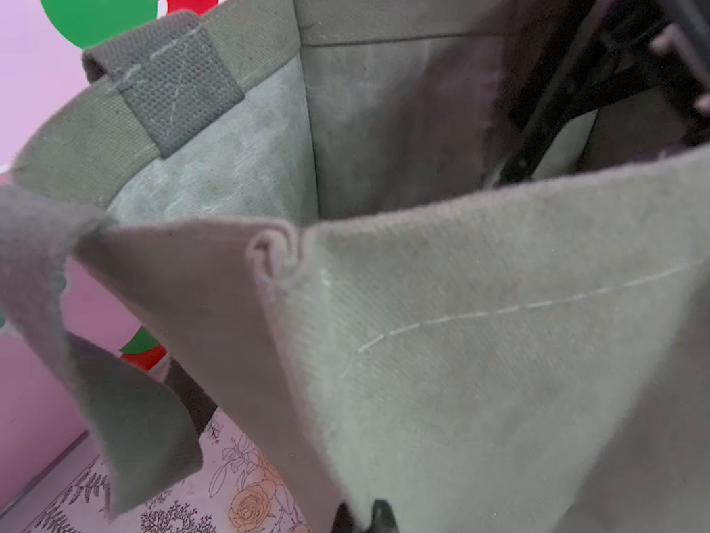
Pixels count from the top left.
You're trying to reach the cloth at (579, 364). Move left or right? Right
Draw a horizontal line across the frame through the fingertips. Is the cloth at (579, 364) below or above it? Above
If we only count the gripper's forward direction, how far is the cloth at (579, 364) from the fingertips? 0.8 inches
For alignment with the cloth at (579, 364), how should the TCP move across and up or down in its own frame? 1.9 inches to the right; 0.8 inches up
